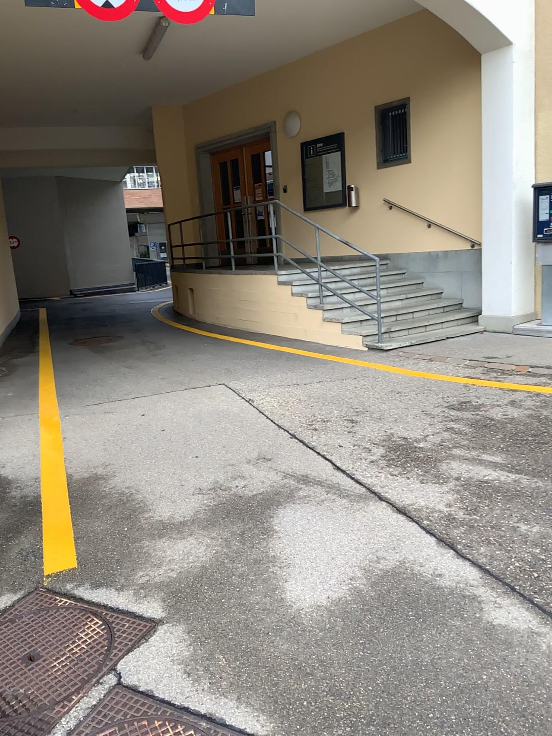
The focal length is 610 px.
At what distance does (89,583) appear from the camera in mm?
2805

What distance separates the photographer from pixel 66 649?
2383 millimetres

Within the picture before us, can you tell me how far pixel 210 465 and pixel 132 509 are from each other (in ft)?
2.23

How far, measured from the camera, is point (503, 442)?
4109 millimetres

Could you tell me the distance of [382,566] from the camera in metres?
2.79

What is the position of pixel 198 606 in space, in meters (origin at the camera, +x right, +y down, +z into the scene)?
(-0.32, 1.04, 2.58)

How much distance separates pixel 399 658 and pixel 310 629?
0.36 metres

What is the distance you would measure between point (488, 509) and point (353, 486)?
0.77m

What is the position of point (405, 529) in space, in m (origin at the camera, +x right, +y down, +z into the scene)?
(0.66, 0.86, 3.10)

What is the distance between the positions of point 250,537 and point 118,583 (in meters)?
0.68

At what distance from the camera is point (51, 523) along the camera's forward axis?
9.25 ft

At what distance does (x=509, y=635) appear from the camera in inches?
89.9

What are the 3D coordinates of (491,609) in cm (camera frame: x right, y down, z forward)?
(87, 100, 244)

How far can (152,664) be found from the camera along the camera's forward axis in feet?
7.41

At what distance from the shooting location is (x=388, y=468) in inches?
150

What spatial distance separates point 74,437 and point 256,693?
10.00ft

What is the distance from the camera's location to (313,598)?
2.59m
